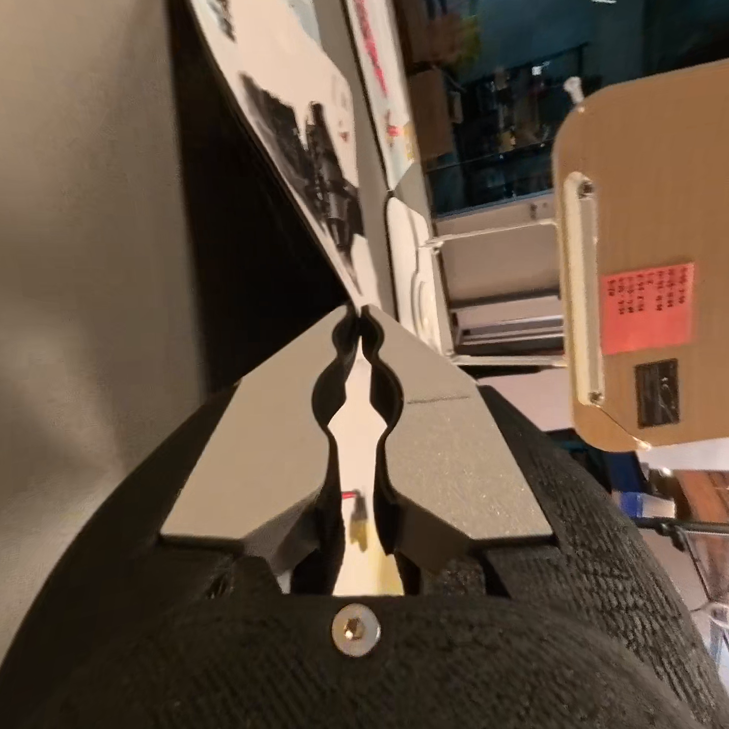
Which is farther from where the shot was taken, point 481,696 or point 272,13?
point 272,13

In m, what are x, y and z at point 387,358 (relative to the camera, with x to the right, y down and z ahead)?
(0.006, -0.002, 0.105)

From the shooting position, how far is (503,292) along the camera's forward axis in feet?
13.663

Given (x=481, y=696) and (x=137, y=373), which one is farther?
(x=137, y=373)

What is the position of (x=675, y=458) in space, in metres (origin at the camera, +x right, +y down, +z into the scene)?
(3.711, 1.103, 4.995)

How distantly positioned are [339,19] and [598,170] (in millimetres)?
246

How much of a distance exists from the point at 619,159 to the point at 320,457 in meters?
0.400

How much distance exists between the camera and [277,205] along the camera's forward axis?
0.633 ft

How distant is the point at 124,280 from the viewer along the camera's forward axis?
0.417 feet

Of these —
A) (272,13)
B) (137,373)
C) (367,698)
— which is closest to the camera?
(367,698)

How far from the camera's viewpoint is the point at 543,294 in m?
4.023

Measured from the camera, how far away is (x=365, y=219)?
32.6 cm

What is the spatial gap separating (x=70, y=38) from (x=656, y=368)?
480mm

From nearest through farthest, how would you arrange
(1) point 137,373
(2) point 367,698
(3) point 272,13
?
(2) point 367,698
(1) point 137,373
(3) point 272,13

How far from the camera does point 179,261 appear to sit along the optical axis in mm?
148

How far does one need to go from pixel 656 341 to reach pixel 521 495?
1.354 feet

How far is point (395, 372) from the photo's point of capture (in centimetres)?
10.1

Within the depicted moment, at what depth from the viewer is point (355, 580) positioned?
0.263 metres

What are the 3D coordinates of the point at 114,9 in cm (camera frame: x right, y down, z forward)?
(-8.1, -11.5, 12.7)

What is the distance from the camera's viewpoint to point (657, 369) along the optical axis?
40.4 cm

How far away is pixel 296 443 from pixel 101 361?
0.247 feet
